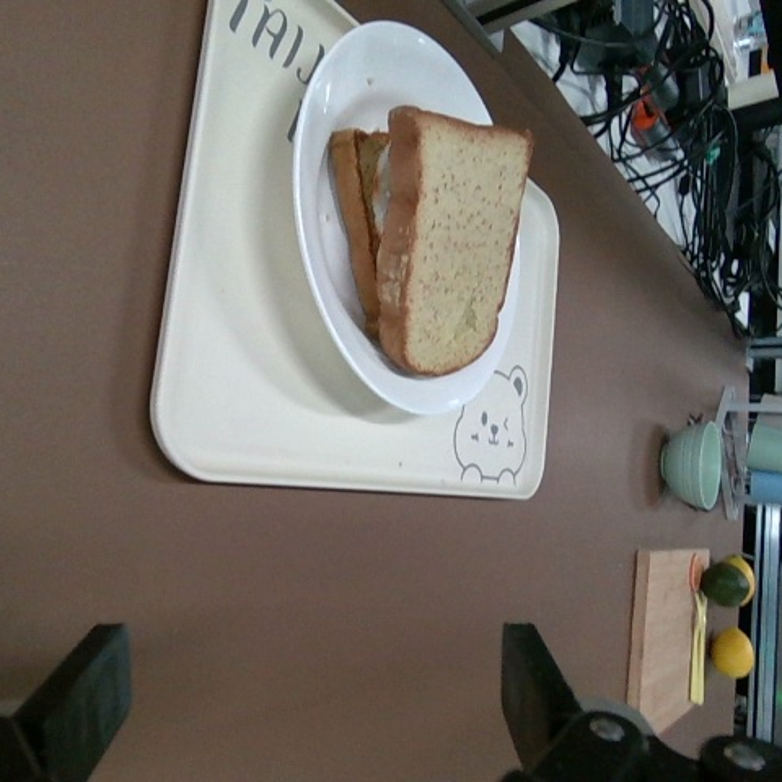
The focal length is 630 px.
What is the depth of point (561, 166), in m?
0.605
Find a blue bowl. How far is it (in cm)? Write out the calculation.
Pixel: (694, 452)
Opposite edges: (691, 426), (691, 504)
Size in the image = 504 − 426 = 78 px
Physical size ≈ 10.4 cm
Depth = focal length × physical size ÷ size in the image = 630 × 10.4 ÷ 78 = 84.0 cm
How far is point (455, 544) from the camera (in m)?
0.457
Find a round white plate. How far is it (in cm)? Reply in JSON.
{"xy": [386, 65], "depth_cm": 36.4}
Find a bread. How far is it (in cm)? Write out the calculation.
Pixel: (458, 171)
Opposite edges: (417, 371), (462, 123)
Size in the image = √((462 − 417)² + (371 − 123)²) = 252 px
Physical size ≈ 13.8 cm
Depth = focal length × physical size ÷ size in the image = 630 × 13.8 ÷ 252 = 34.5 cm
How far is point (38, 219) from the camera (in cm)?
23.7
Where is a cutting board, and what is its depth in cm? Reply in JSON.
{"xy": [662, 618], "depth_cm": 82.8}
